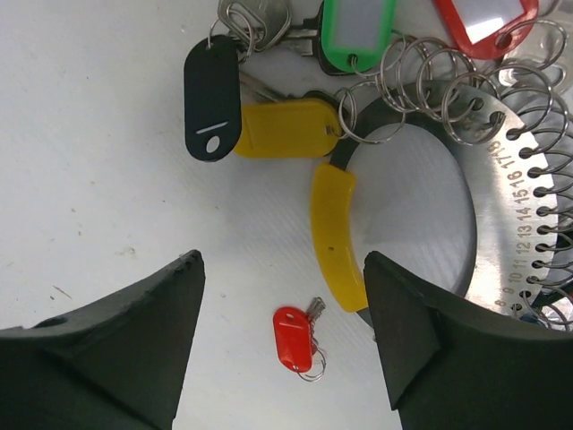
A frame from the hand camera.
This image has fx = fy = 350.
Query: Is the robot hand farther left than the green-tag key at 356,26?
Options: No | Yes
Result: Yes
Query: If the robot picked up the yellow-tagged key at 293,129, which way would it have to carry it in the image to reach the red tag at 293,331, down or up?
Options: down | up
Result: down
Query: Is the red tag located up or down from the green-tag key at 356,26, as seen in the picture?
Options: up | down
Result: down
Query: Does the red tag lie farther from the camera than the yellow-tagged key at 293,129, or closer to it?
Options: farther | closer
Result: farther
